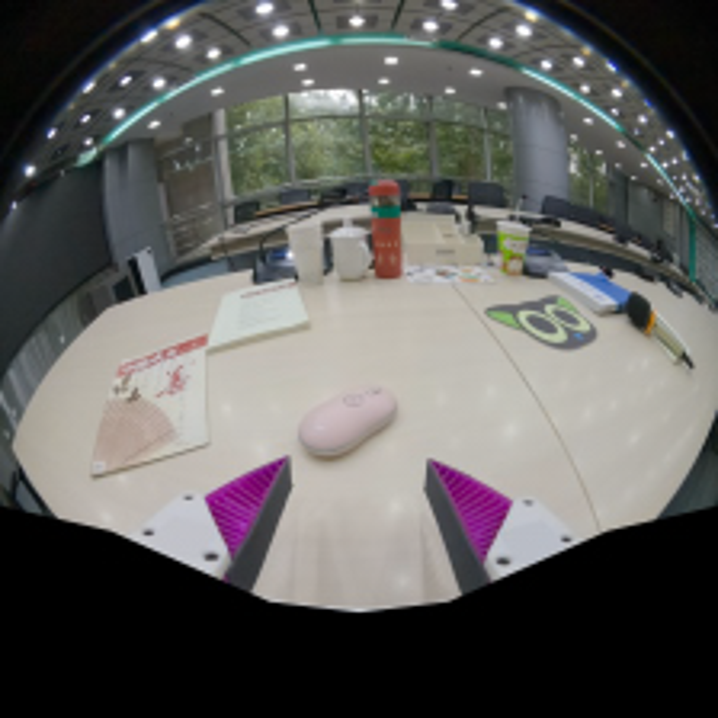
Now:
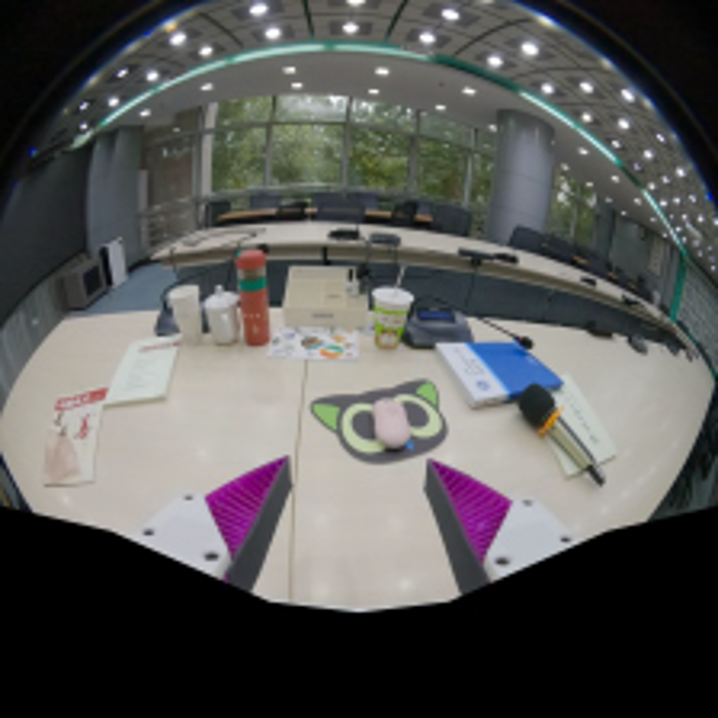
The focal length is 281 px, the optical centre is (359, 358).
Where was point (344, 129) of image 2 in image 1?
[360, 121]
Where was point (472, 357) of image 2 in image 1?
[579, 280]
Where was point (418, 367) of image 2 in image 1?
[545, 287]
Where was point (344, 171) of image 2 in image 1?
[367, 161]
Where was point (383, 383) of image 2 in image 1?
[529, 297]
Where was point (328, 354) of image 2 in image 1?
[467, 279]
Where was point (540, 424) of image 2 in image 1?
[644, 326]
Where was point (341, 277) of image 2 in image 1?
[449, 220]
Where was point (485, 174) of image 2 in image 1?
[499, 153]
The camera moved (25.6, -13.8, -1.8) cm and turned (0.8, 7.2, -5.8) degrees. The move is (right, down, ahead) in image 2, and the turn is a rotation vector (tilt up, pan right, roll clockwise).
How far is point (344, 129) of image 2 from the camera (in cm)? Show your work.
Same point in image 1: (360, 121)
Lens distortion: too large to triangulate
Depth ≈ 382.4 cm
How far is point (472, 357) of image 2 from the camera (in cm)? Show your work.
Same point in image 1: (579, 280)
Lens distortion: too large to triangulate
Depth ≈ 63.1 cm
